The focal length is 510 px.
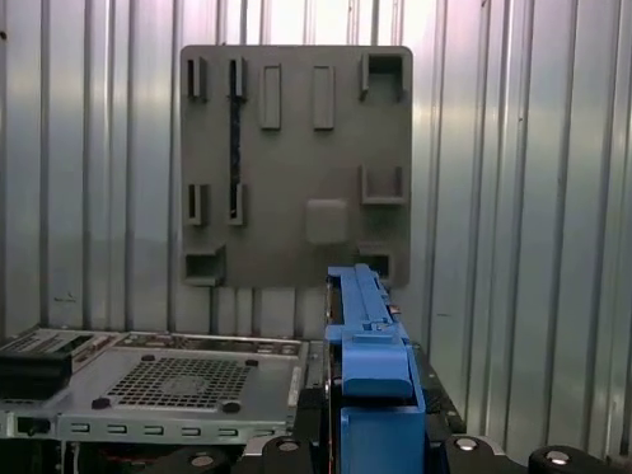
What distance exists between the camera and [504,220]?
46.2cm

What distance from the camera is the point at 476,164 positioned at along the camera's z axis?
0.462 meters

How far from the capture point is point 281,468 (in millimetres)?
103

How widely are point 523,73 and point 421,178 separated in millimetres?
135

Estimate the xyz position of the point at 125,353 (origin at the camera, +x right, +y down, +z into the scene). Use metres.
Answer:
(-0.153, 0.094, 0.415)

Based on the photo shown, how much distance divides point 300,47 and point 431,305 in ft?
0.866

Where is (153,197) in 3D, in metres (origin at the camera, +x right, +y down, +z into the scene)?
(-0.150, -0.037, 0.470)

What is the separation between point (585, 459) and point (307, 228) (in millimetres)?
361

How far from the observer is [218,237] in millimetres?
461

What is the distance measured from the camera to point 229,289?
47.5cm

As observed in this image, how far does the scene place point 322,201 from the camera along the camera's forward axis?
17.83 inches

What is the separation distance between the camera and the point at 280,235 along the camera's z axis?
1.511ft

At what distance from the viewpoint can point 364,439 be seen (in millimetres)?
126

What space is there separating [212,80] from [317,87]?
94mm

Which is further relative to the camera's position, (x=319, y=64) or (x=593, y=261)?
(x=593, y=261)

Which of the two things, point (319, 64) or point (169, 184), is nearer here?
point (319, 64)

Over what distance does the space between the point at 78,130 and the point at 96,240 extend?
103 mm

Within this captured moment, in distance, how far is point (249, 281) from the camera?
0.467 meters

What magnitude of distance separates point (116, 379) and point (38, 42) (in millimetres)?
314

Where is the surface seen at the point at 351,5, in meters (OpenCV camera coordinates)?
(0.033, -0.212, 0.452)
